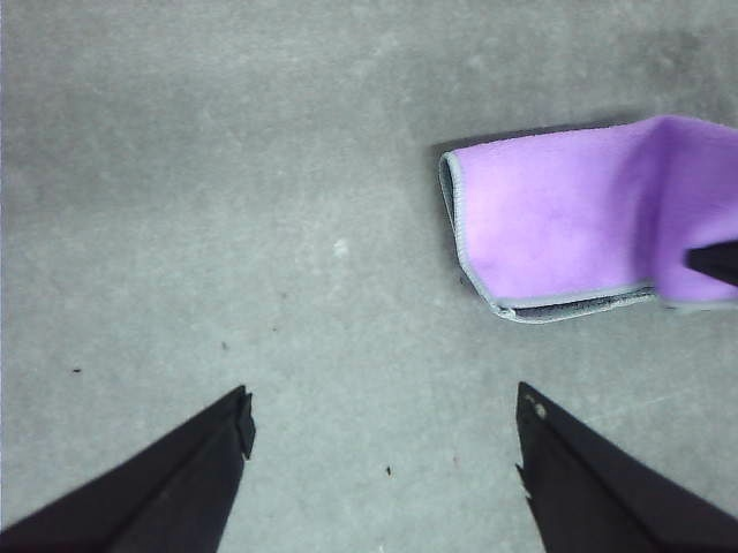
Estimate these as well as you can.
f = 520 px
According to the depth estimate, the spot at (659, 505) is 78 mm from the camera.
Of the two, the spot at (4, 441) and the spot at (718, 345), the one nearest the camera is the spot at (4, 441).
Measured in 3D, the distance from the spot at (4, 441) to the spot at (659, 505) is 305 mm.
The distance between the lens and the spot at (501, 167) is 310 mm.
